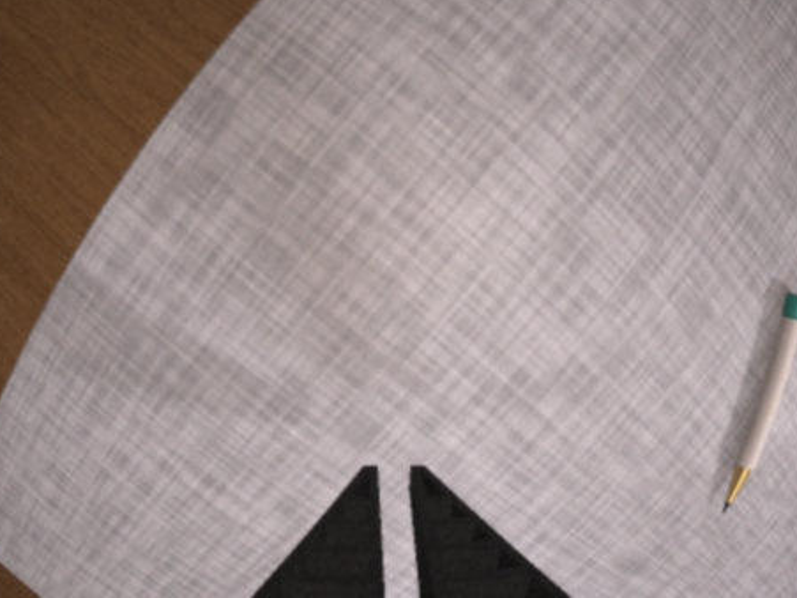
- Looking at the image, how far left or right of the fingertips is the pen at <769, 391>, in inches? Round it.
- Right: 6 inches
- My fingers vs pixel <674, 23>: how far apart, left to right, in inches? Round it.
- Right: 4 inches
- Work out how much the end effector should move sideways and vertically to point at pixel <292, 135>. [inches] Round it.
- Left: 1 inch, then up: 4 inches
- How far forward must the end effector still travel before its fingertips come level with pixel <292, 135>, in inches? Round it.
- Around 1 inch
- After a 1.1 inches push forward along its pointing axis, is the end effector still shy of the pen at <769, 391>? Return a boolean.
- False
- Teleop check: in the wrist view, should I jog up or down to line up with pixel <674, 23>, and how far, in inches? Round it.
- Up: 6 inches
